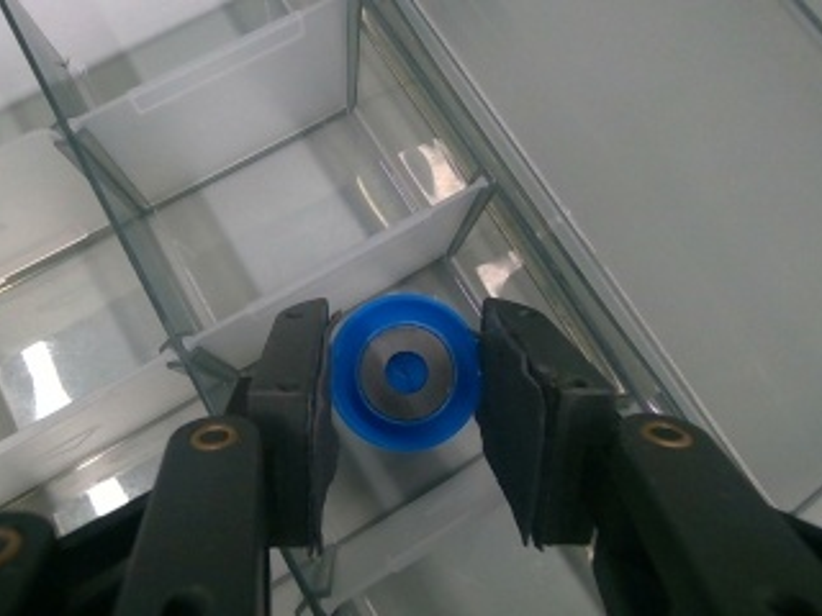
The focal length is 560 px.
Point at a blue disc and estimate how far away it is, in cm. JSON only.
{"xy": [399, 314], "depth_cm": 8.9}
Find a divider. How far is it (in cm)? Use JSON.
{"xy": [342, 278], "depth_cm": 10.5}
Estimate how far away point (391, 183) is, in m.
0.147
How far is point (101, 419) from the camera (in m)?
0.106
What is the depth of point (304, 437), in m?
0.068
